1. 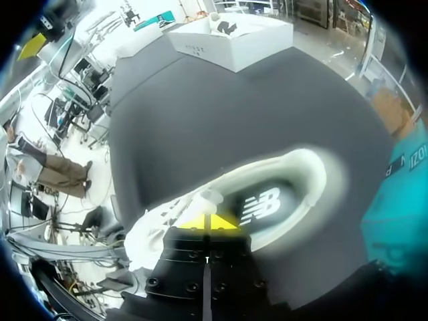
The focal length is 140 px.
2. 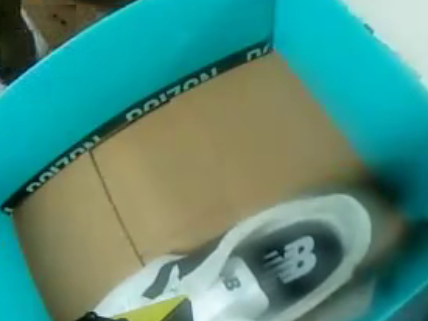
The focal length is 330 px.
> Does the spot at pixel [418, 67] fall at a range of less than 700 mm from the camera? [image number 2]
nope
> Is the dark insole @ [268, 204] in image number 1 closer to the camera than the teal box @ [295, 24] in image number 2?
yep
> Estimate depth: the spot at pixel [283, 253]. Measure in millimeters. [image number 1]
155 mm
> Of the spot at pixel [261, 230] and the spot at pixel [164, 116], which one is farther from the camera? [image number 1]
the spot at pixel [164, 116]
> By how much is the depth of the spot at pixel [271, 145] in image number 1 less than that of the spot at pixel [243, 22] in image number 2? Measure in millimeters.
107 mm
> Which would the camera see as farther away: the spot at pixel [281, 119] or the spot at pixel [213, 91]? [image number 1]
the spot at pixel [213, 91]
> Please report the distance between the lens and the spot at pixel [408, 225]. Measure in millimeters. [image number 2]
287 mm
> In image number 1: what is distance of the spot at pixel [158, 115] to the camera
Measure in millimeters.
318 mm
